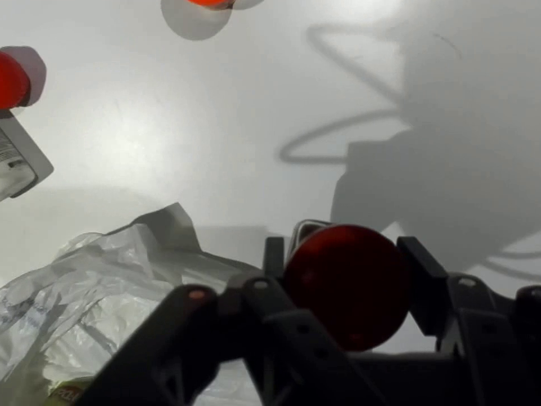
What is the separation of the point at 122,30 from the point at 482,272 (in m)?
0.362

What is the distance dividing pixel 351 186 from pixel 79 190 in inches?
8.95

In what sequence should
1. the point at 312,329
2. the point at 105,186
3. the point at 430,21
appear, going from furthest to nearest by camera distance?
the point at 105,186 > the point at 430,21 > the point at 312,329

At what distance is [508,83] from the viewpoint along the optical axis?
328mm

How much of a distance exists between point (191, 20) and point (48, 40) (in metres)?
0.112

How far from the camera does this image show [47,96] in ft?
1.071

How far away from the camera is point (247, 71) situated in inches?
12.72

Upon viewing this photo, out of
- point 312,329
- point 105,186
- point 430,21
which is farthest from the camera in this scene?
point 105,186

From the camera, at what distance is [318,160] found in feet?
1.118

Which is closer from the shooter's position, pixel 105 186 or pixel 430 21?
pixel 430 21

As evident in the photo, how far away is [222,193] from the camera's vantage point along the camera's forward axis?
1.137ft

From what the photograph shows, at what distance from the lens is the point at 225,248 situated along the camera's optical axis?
1.176ft

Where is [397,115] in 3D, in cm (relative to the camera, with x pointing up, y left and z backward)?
(7.0, -10.2, -33.3)

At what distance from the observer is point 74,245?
352 mm

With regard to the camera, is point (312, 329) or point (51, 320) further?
point (51, 320)

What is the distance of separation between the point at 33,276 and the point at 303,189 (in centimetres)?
21.2

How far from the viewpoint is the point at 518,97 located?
33.1cm

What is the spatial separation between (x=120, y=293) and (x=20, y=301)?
7.5cm

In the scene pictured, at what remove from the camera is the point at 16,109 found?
1.078 feet

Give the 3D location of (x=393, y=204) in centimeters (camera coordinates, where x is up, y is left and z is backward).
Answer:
(-0.2, -10.4, -35.1)

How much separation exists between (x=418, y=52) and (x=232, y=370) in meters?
0.311

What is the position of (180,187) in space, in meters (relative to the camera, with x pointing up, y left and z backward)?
(0.013, 0.076, -0.345)
